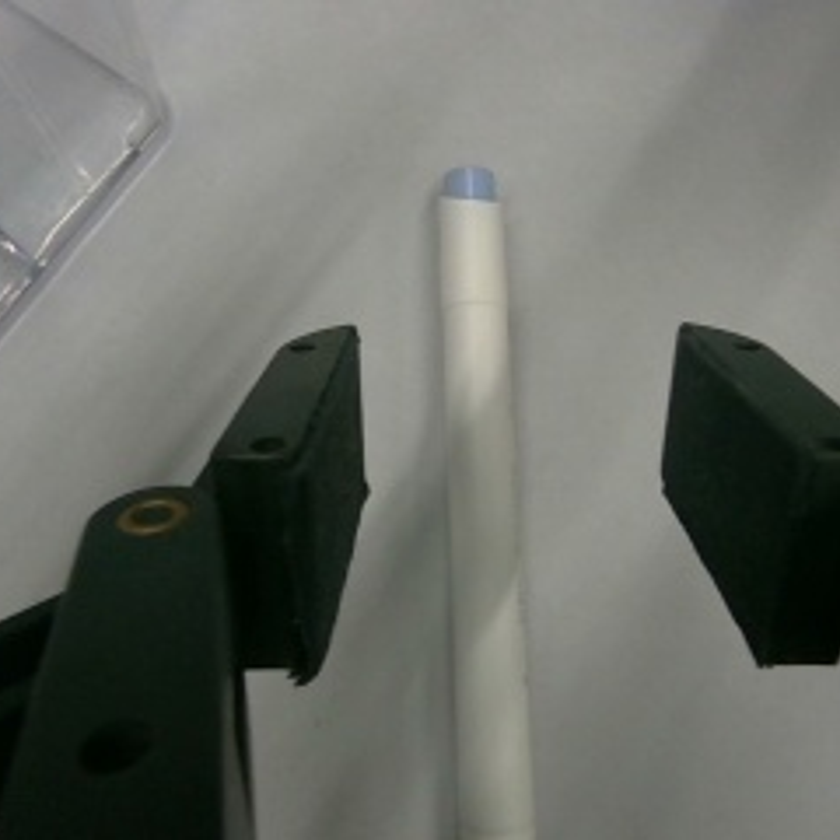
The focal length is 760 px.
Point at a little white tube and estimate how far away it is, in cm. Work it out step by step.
Position in the image: (495, 736)
Edge pixels: (450, 506), (517, 502)
Apparent size = sqrt((517 - 450)^2 + (506 - 502)^2) = 67 px
True size: about 1.2 cm
Depth = focal length * true size / apparent size = 760 * 1.2 / 67 = 13.6 cm
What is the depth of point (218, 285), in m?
0.146
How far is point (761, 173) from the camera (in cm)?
16.8
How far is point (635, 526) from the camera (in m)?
0.151
